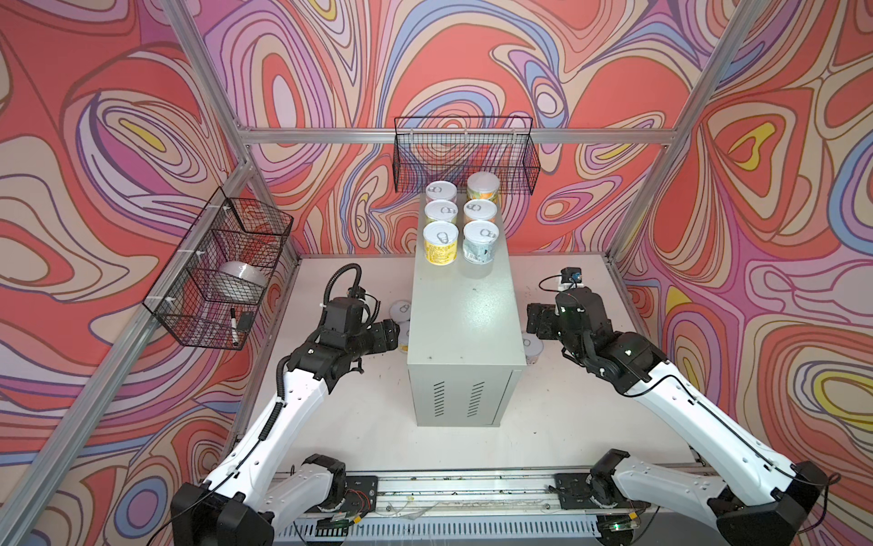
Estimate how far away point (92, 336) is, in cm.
53.9
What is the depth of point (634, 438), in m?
0.835
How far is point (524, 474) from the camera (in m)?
0.788
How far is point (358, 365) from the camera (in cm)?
68.2
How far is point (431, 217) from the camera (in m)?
0.743
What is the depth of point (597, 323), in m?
0.526
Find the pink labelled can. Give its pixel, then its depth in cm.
(438, 189), 80.7 cm
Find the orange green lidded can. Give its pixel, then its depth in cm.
(485, 185), 78.3 cm
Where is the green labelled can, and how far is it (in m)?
(439, 210), 0.760 m
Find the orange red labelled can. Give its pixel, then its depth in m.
(476, 209), 0.761 m
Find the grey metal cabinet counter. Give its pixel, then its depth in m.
(466, 353), 0.589 m
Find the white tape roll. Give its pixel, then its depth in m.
(244, 278), 0.730 m
